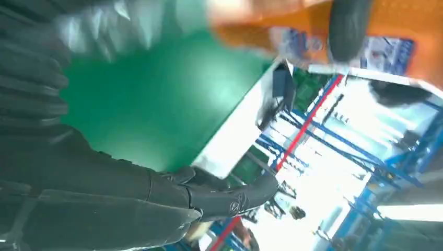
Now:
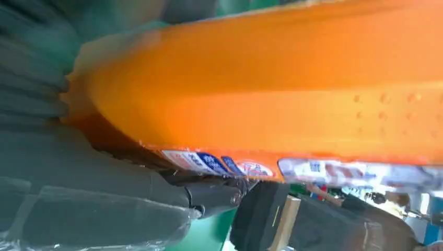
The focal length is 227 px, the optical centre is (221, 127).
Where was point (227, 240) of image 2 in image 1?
hidden
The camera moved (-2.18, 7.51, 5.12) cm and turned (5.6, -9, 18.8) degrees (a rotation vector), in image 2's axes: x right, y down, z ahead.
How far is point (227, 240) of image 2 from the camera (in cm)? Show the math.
Match in image 1: hidden, so can't triangulate
Depth by eye ≈ 68.7 cm
